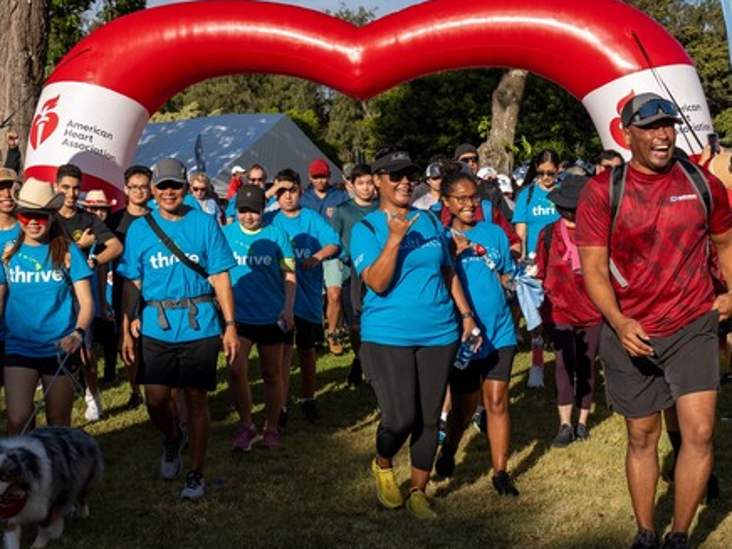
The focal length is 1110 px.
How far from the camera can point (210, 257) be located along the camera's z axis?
626 cm

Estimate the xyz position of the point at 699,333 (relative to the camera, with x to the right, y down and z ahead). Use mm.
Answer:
(1411, 249, 4632)

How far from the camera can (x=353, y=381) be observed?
10037 millimetres

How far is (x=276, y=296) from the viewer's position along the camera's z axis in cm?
772

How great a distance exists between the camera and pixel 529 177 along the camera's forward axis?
36.7 ft

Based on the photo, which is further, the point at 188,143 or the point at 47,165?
the point at 188,143

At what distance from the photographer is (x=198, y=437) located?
21.1 ft

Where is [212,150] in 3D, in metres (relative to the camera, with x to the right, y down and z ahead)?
(-3.93, -3.19, 28.51)

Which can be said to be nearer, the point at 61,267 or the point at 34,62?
the point at 61,267

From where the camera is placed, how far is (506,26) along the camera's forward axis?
1139 cm

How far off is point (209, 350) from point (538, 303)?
115 inches

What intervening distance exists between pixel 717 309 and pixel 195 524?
9.60 ft

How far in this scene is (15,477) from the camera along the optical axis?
203 inches

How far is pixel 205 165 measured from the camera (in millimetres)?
28018

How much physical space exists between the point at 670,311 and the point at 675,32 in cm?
4195

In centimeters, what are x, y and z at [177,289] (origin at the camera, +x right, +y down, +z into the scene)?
(-107, 9, 634)

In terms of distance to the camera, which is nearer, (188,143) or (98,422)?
(98,422)

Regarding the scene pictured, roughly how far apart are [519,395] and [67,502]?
178 inches

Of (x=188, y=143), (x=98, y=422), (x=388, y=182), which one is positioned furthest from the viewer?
(x=188, y=143)

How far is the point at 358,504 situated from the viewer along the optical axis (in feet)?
20.4

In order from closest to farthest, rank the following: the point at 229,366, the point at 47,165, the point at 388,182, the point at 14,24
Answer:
the point at 388,182
the point at 229,366
the point at 47,165
the point at 14,24

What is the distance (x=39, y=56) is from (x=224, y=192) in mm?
13177

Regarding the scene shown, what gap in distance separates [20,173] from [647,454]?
9.56 m
